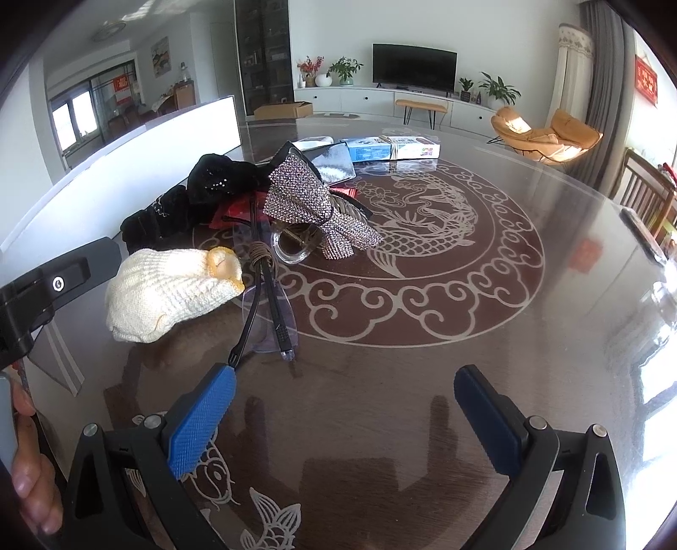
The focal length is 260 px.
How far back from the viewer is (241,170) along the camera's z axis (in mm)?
170

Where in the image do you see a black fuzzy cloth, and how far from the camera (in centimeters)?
(169, 212), 18.9 centimeters

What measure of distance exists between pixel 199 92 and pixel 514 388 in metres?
4.791

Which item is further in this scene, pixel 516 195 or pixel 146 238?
pixel 516 195

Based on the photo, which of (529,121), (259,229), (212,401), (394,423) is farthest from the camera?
(529,121)

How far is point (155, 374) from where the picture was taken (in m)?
0.122

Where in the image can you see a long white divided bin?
(127, 161)

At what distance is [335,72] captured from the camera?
7.185 feet

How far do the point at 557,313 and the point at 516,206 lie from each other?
15.7 cm

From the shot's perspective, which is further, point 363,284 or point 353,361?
point 363,284

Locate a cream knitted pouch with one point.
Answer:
(169,292)

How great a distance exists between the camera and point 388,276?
17.2cm

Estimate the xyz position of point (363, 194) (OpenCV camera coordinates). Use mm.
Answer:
(18, -93, 245)

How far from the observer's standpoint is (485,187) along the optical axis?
0.888 ft

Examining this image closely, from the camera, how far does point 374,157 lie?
0.988 feet

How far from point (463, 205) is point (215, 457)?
0.285m

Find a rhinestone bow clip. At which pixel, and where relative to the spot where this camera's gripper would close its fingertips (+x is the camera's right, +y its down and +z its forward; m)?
[309,199], offset (-0.021, -0.086, 0.009)

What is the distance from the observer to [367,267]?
177 mm

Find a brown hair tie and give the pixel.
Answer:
[260,254]

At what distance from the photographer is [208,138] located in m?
0.319

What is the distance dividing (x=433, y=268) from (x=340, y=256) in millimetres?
66

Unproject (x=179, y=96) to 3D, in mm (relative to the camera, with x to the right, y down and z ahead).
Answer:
(-2527, -2956, 2527)
